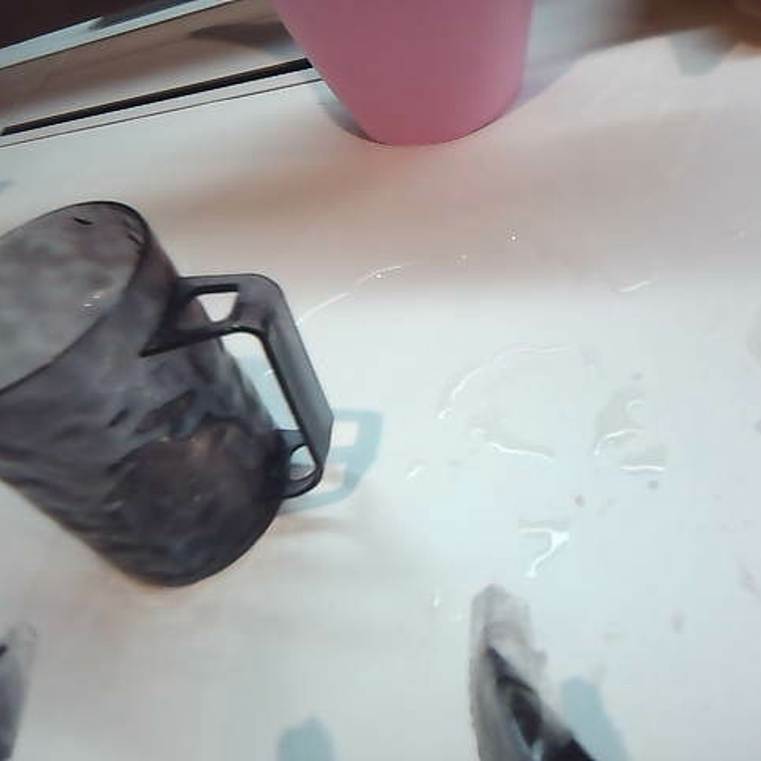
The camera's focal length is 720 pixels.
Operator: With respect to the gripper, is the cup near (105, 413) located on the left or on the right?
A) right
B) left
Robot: B
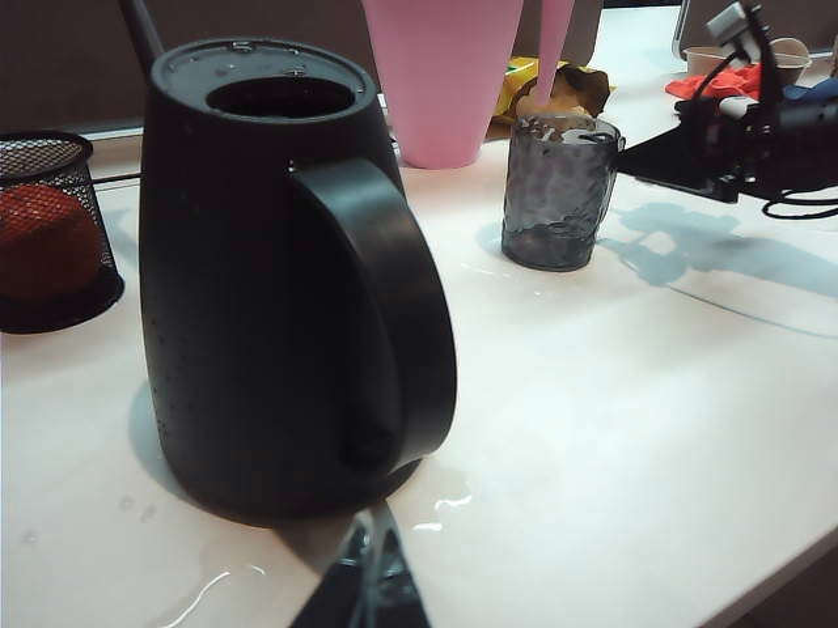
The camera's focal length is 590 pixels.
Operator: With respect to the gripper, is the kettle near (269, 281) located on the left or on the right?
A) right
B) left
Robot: B
